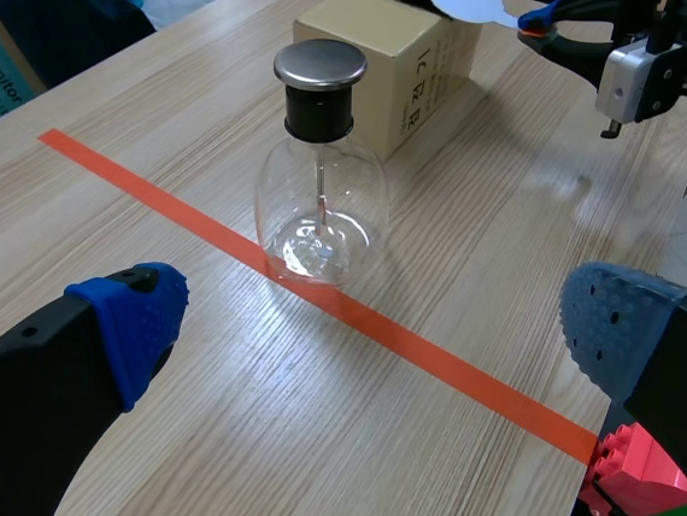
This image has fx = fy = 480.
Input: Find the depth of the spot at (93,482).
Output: approx. 10.4 inches
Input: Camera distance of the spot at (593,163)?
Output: approx. 16.8 inches
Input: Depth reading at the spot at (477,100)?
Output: approx. 19.1 inches
